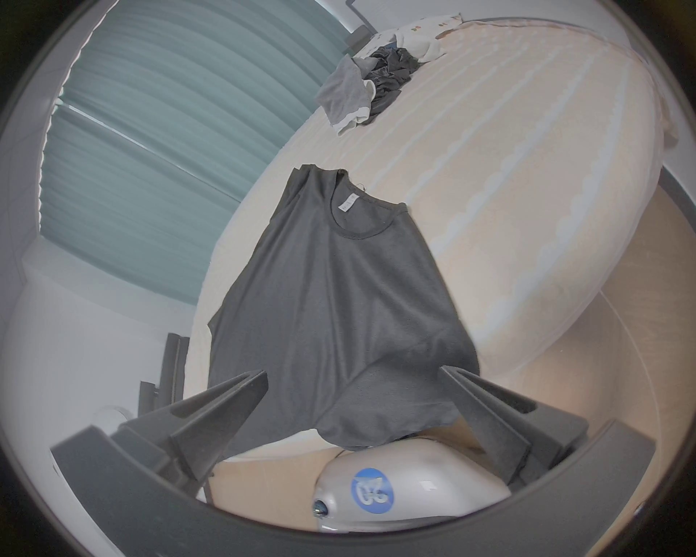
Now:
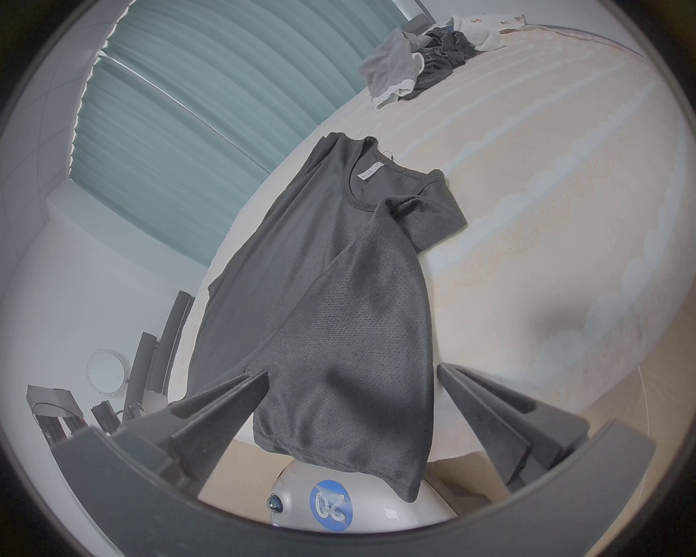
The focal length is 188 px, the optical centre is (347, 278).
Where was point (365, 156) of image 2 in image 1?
[340, 187]
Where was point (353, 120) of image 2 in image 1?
[317, 147]
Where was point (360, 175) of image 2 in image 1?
[340, 207]
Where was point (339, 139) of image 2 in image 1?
[311, 170]
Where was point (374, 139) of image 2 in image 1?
[345, 171]
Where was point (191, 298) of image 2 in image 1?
[183, 338]
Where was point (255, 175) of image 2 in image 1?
[225, 206]
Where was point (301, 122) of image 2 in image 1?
[261, 146]
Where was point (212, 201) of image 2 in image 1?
[186, 238]
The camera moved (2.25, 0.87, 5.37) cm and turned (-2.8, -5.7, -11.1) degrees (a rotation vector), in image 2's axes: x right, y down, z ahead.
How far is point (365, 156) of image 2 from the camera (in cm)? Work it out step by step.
Same point in image 1: (340, 187)
Lens distortion: too large to triangulate
Depth by eye ≈ 24.2 cm
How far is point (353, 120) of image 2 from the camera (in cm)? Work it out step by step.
Same point in image 1: (317, 147)
Lens distortion: too large to triangulate
Depth by eye ≈ 44.4 cm
